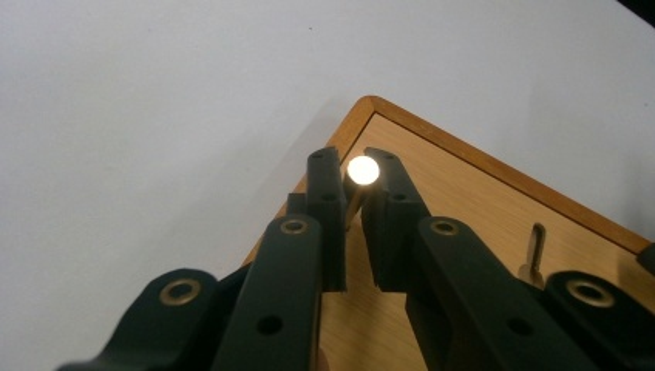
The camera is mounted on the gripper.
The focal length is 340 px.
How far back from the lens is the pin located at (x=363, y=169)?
9.8 cm.
